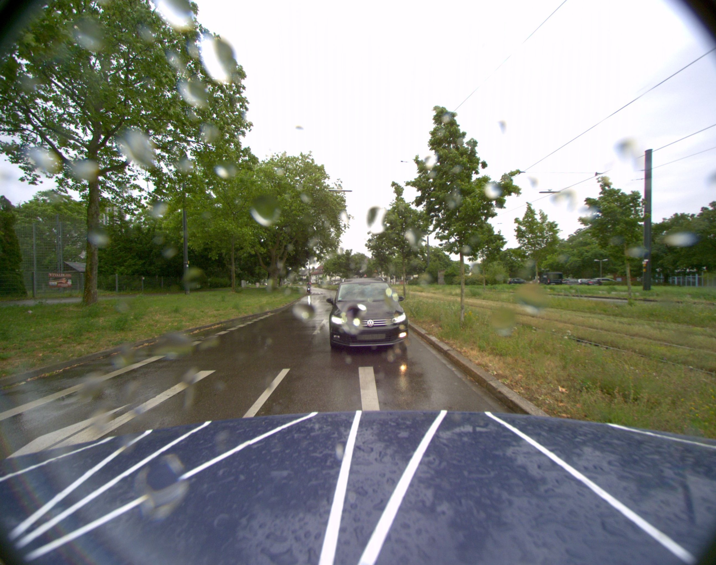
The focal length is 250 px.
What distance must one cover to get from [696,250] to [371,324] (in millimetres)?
41734

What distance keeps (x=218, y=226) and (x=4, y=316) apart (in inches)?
467

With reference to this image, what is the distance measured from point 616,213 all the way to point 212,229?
2304 cm

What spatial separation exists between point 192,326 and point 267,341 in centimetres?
395

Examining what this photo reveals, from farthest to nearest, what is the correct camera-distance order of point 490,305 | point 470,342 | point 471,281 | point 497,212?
point 471,281, point 490,305, point 497,212, point 470,342

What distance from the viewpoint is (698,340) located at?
245 inches

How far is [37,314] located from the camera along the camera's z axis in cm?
858

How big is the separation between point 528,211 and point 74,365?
22141 millimetres

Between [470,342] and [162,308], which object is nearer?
[470,342]

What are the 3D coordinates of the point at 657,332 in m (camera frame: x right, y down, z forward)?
(8.66, 1.37, 7.30)

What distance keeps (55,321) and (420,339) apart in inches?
441

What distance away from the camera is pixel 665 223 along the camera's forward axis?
34236 millimetres

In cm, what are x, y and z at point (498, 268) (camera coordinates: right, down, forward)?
(2236, -271, 4032)

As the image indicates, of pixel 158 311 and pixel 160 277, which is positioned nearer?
pixel 158 311

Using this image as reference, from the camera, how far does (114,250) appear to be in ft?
65.4

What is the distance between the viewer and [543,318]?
9.75 m

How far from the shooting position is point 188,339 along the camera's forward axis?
812 centimetres

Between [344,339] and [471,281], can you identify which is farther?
[471,281]

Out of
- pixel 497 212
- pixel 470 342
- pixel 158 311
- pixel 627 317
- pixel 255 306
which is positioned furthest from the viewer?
pixel 255 306

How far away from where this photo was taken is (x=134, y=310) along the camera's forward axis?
423 inches

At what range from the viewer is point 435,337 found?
6.59 metres

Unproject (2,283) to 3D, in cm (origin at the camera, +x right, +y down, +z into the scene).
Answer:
(-1891, -10, 1331)

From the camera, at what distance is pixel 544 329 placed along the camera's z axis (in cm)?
782
